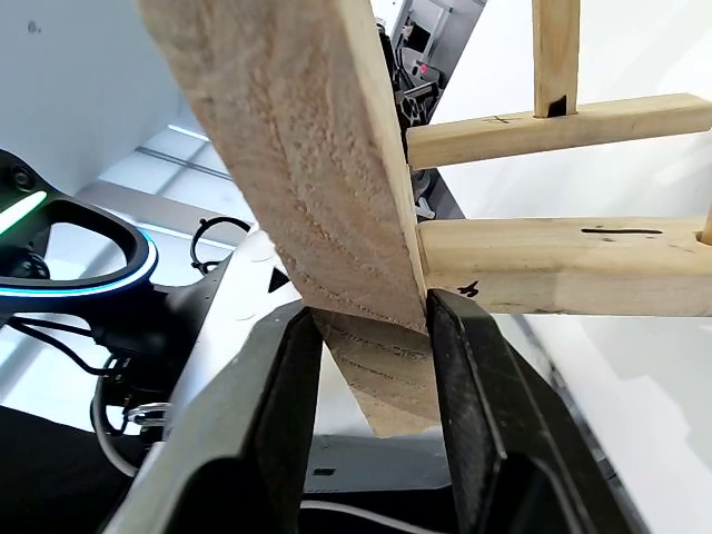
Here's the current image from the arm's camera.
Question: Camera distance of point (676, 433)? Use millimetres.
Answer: 234

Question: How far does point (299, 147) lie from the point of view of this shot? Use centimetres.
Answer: 6.1

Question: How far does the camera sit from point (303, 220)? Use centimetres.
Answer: 7.0

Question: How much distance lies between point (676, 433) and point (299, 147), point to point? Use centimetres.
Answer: 31.4

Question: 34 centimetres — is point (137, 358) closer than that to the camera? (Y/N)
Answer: Y

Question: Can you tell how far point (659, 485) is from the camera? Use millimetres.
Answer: 236

